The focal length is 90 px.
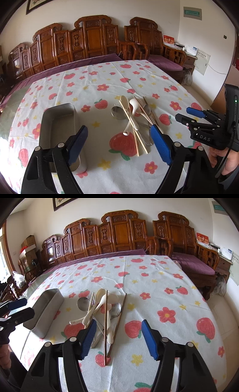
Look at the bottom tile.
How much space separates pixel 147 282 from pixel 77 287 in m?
0.311

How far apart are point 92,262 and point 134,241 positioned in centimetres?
77.1

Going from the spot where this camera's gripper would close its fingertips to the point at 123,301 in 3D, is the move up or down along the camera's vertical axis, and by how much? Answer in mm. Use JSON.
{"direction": "up", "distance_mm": 29}

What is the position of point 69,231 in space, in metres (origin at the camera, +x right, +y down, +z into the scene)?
(-0.827, -1.111, 1.053)

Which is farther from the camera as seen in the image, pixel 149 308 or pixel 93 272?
pixel 93 272

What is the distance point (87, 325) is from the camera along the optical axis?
0.228 meters

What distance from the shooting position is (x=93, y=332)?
0.334 ft

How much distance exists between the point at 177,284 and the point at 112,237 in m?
1.137

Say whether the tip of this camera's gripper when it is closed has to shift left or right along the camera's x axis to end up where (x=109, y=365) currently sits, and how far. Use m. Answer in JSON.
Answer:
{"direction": "left", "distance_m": 0.021}

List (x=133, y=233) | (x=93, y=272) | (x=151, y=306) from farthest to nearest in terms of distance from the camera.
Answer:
(x=133, y=233), (x=93, y=272), (x=151, y=306)

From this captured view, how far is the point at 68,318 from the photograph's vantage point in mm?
265

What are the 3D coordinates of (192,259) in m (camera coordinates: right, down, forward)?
(0.875, -0.469, 0.754)

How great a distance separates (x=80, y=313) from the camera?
273 mm

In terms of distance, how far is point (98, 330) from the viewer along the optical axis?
0.736 feet

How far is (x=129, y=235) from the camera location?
1026 mm

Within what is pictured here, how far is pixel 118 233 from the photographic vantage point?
103.7cm

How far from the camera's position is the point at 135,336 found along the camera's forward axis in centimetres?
19.9

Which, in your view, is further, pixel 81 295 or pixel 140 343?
pixel 81 295

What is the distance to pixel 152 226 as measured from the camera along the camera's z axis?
92.7 cm

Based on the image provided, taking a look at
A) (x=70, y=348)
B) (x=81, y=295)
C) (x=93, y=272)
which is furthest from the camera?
(x=93, y=272)

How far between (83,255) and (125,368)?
4.902 feet

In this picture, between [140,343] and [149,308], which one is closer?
[140,343]

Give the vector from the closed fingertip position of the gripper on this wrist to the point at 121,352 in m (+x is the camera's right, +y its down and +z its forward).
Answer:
(0.004, 0.079, 0.045)

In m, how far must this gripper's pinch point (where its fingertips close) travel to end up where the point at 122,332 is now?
0.094

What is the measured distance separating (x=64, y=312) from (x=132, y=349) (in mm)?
257

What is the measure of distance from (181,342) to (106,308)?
21.1cm

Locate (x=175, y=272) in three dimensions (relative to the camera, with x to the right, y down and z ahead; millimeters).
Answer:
(280, -129, 383)
